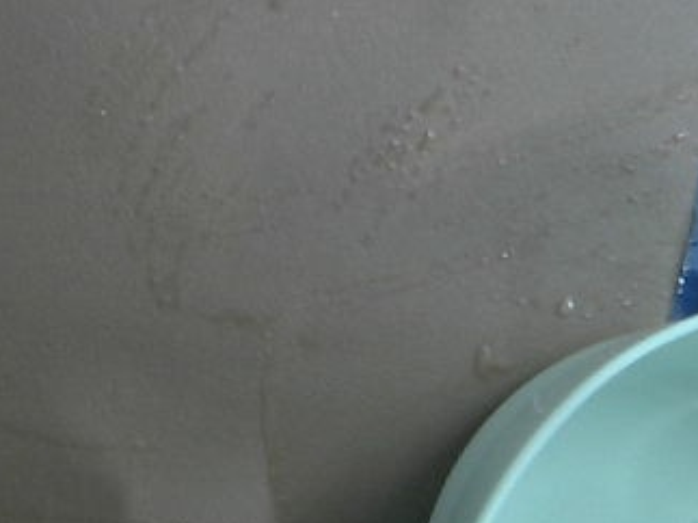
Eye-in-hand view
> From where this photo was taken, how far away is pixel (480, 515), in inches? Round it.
6 inches
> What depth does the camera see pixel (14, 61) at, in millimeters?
170 millimeters
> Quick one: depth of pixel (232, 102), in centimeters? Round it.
18 centimeters
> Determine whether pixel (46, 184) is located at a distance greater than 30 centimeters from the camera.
Nope
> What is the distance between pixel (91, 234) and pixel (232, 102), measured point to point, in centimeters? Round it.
3 centimeters
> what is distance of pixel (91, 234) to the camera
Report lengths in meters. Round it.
0.17 meters
